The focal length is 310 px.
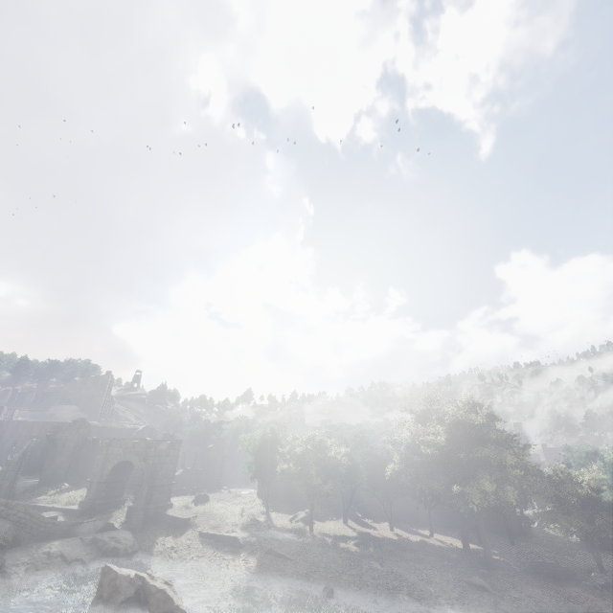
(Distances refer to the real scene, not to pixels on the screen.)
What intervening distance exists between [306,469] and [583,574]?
68.8ft

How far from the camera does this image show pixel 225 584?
19188mm

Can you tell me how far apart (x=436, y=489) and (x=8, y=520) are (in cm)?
3179

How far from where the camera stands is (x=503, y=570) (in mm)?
22438

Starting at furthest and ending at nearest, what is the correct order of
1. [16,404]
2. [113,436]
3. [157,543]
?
[16,404]
[113,436]
[157,543]

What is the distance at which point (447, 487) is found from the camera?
2745 cm

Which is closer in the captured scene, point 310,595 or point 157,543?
point 310,595

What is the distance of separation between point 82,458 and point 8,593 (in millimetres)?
30055

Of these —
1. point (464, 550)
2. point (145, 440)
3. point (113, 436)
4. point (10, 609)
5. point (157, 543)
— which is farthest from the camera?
point (113, 436)

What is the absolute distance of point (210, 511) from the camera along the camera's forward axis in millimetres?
30031

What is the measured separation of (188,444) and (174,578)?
54453 millimetres

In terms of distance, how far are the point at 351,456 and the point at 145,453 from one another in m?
21.2

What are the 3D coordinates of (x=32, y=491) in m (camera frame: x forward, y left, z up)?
(33.16, 29.69, -20.05)

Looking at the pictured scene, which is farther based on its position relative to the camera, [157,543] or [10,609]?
[157,543]

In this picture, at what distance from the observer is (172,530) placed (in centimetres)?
2511

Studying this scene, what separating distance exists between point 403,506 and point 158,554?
1098 inches

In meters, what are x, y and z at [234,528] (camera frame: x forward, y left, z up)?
(26.23, 6.19, -18.98)

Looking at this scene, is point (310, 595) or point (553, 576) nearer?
point (310, 595)

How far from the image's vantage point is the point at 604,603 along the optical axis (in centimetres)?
1938

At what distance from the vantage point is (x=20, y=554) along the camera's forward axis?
17984 mm

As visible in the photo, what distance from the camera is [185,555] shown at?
2192cm

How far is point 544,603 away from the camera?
62.3 feet

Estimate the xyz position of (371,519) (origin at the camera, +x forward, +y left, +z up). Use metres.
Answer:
(34.34, -7.24, -23.88)
